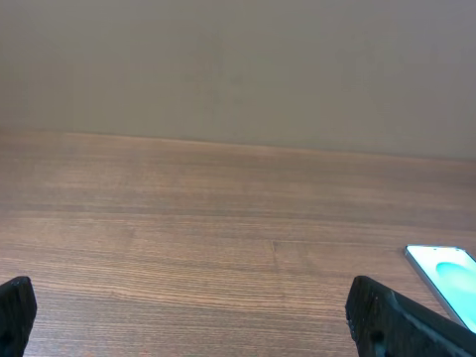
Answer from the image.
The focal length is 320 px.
Moving forward 10in along where it's aimed, does the hand stay short of the phone? Return a boolean. Answer: False
Tell me if the phone is further right than the fingers. Return a boolean. Answer: True
